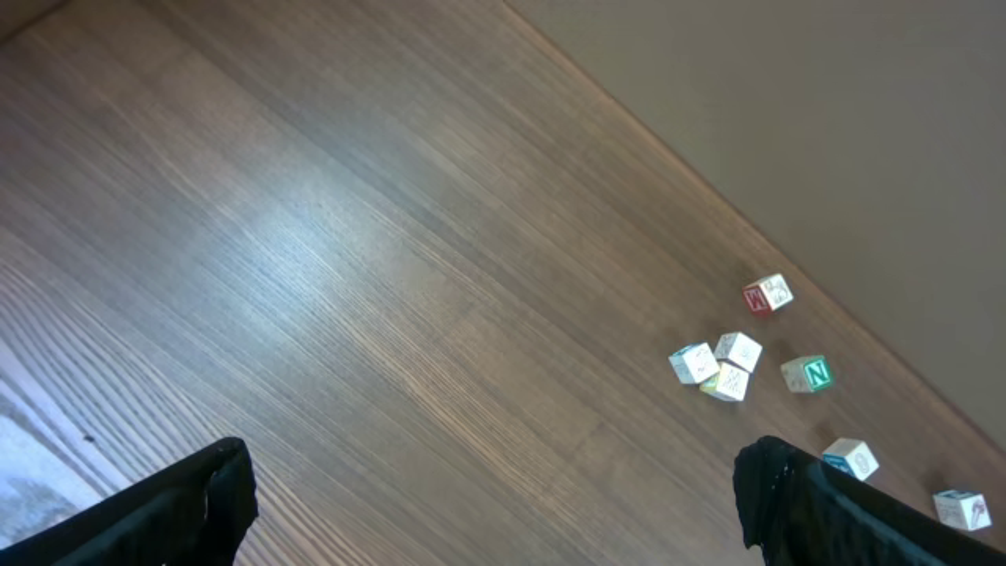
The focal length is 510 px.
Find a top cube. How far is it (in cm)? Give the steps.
Location: (766, 293)
Opposite edges: (749, 304), (787, 285)
Size in the image = √((787 - 749)² + (304 - 285)²) = 42 px
Real size ≈ 4.2 cm
Distance from the camera = focal length × real size / size in the image = 510 × 4.2 / 42 = 51.0 cm
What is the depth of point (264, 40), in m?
0.506
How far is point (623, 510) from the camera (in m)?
0.474
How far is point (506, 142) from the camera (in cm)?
53.6
